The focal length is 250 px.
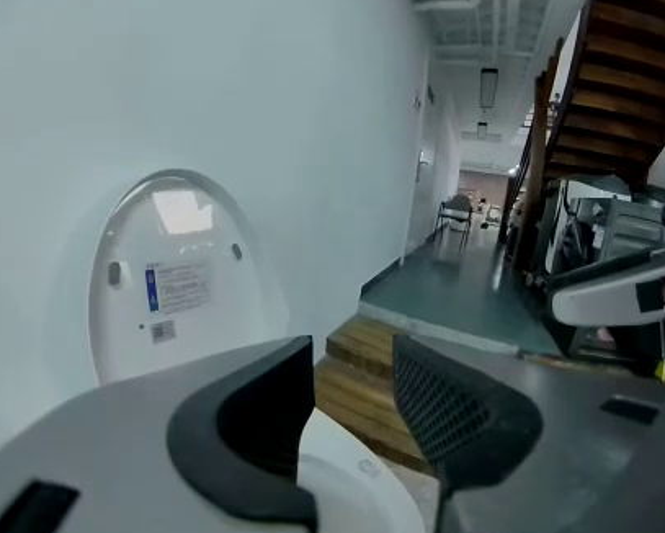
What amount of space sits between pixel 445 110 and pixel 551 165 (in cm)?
148.1

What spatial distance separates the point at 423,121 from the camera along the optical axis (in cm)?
190.2

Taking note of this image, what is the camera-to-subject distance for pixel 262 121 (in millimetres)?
599

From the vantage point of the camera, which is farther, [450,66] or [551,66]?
[450,66]

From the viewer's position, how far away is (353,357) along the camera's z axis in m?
1.288

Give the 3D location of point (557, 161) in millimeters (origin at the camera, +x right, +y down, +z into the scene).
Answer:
(2412, -1023, 1874)

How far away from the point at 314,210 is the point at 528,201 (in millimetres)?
2553

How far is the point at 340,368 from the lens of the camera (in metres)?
1.268

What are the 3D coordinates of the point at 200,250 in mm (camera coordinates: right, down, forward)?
(-284, -26, 506)

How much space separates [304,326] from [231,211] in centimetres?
68.8

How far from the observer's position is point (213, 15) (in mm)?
362

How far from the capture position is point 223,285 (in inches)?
21.91

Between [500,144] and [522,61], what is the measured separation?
1.553 m

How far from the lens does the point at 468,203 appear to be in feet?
10.588

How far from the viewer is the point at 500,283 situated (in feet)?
6.436

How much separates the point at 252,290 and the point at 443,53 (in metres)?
2.917

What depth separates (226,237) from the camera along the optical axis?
550mm

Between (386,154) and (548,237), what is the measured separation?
1552 millimetres

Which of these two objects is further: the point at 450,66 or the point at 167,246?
the point at 450,66

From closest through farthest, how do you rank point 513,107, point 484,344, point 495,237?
point 484,344 < point 513,107 < point 495,237

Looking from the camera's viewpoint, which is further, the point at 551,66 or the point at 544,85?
the point at 544,85

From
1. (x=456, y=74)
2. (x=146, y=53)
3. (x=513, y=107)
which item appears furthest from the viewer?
(x=513, y=107)

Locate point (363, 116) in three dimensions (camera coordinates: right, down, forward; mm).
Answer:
(143, -713, 1040)
